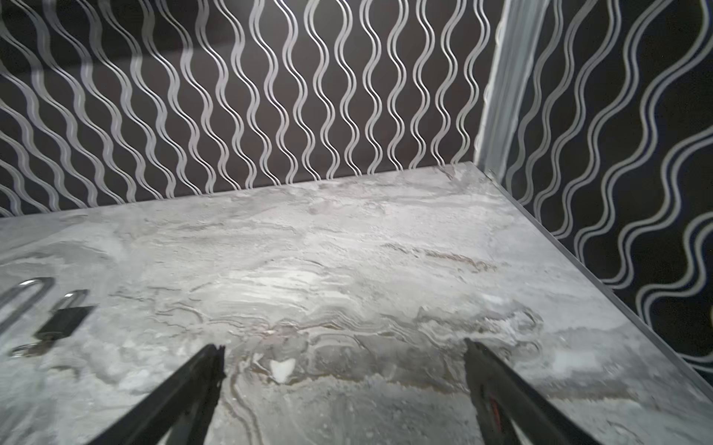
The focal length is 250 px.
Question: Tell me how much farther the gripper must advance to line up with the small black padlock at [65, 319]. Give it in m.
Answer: about 0.13 meters

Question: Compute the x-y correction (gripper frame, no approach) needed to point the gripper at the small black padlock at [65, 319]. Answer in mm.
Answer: left by 290 millimeters, down by 122 millimeters

